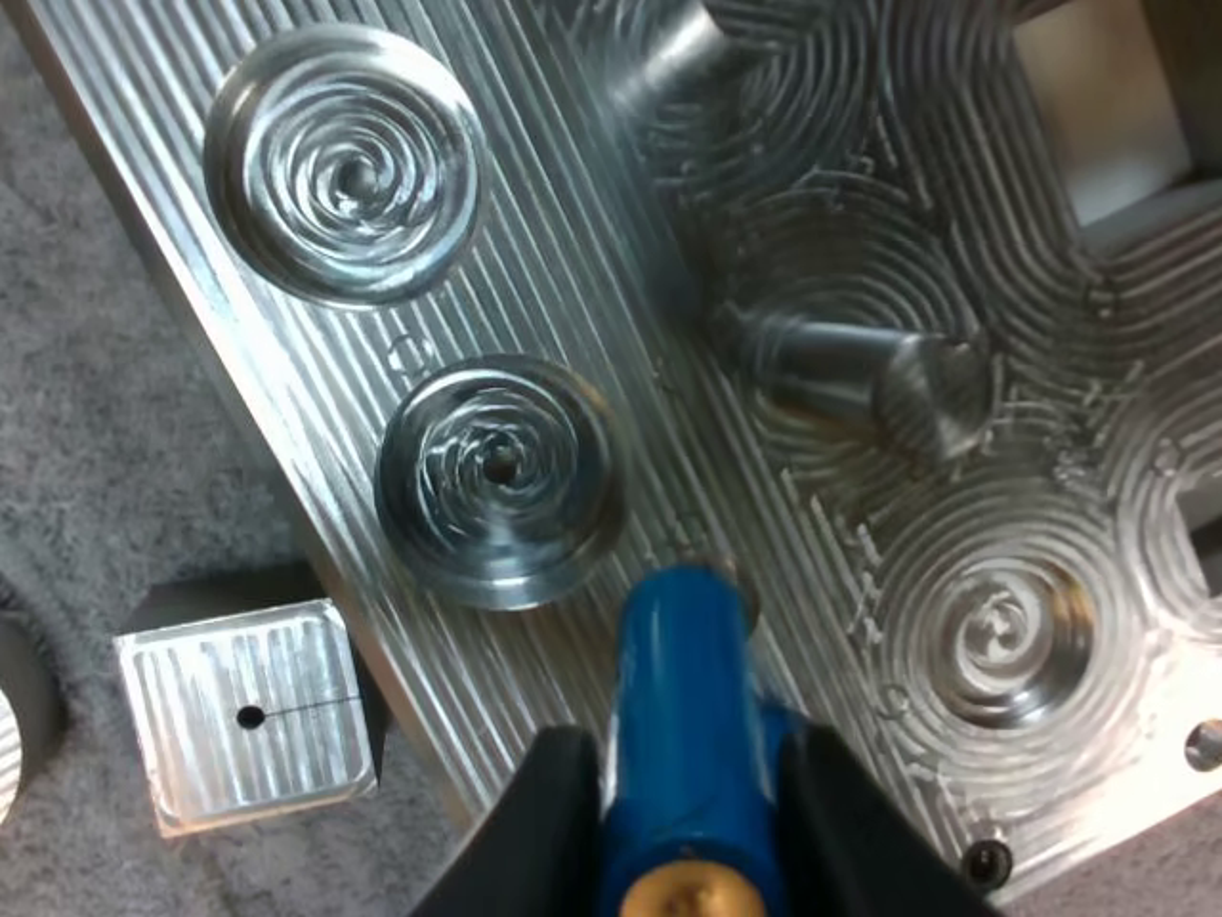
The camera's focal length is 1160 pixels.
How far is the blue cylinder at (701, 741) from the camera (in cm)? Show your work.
Physical span ≈ 1.4 cm
Endpoints: (615, 741), (764, 741)
Span in the image = 764 − 615 = 149 px
Distance from the camera = focal length × physical span / span in the image = 1160 × 1.4 / 149 = 10.9 cm
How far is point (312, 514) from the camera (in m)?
0.180
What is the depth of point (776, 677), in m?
0.198
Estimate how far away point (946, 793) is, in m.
0.207
